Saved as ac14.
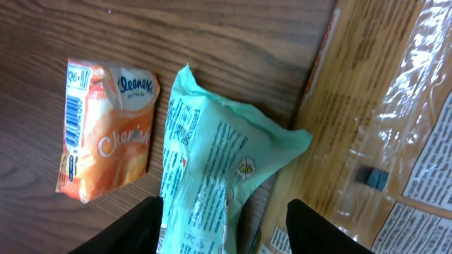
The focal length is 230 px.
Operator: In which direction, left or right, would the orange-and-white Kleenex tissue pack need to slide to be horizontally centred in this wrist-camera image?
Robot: right
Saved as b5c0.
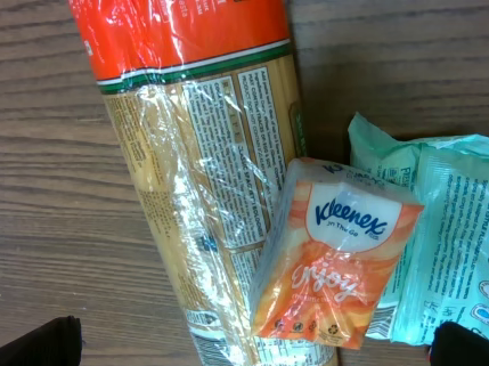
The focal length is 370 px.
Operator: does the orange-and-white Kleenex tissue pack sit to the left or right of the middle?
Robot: right
